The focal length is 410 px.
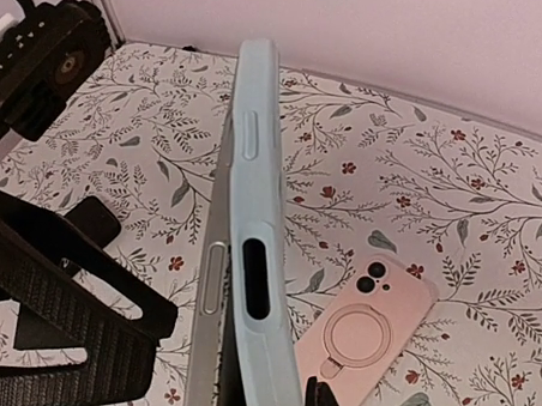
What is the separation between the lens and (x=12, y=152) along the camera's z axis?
0.568m

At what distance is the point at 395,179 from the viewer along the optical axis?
43.0 centimetres

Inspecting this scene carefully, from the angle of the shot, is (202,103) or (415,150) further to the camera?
(202,103)

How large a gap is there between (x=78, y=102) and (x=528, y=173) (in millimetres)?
664

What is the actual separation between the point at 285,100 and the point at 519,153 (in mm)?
307

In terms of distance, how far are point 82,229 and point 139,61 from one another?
34.8 centimetres

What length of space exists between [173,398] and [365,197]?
0.275 m

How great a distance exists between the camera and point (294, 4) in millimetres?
501

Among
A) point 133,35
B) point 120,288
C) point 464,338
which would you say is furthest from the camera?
point 133,35

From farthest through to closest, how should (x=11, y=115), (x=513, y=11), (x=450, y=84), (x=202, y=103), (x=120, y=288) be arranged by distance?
1. (x=202, y=103)
2. (x=450, y=84)
3. (x=513, y=11)
4. (x=120, y=288)
5. (x=11, y=115)

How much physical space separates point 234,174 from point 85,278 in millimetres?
374

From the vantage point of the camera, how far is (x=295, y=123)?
501mm

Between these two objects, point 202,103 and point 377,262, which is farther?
point 202,103

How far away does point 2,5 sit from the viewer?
0.516 m

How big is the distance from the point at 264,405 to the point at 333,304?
0.939ft

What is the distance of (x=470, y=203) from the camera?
0.397 m

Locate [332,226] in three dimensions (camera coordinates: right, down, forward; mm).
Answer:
(62, 24, 406)

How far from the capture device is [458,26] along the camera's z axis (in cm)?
40.7

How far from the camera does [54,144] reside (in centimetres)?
55.8

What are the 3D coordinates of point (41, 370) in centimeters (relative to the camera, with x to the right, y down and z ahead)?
(-5.2, 3.8, 7.7)

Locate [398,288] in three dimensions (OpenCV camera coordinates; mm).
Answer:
(113, 76, 346)

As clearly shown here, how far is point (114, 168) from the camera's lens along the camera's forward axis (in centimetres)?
50.5

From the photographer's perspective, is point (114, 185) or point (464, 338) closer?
point (464, 338)
